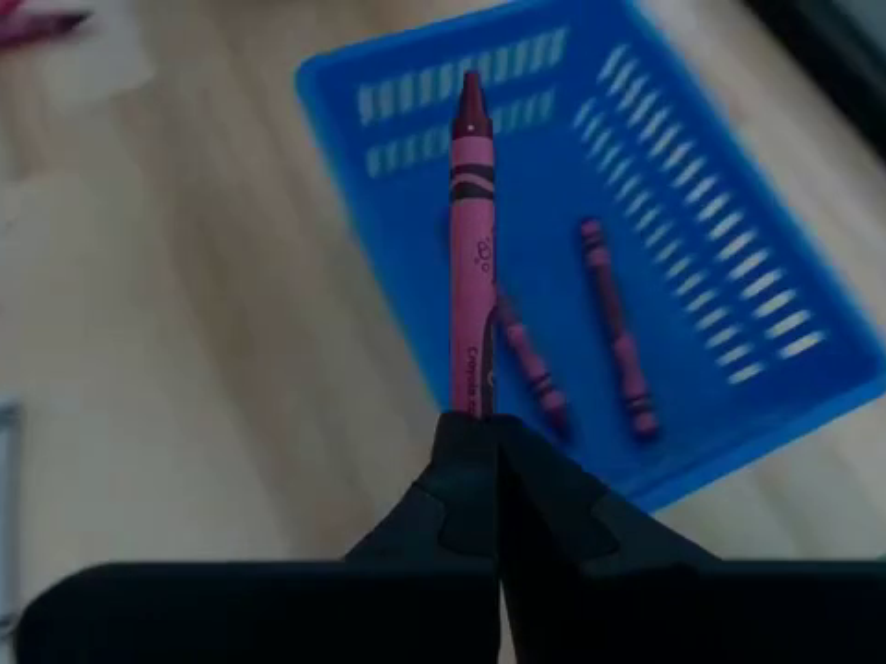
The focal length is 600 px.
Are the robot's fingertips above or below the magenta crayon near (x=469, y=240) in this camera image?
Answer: below
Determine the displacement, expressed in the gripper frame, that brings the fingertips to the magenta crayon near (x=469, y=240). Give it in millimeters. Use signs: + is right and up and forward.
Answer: (-5, 33, 13)
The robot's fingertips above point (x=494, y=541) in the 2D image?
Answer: yes
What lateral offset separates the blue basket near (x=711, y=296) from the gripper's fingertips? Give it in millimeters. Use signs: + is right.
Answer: 80
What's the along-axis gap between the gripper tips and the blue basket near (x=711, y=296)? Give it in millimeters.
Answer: 96
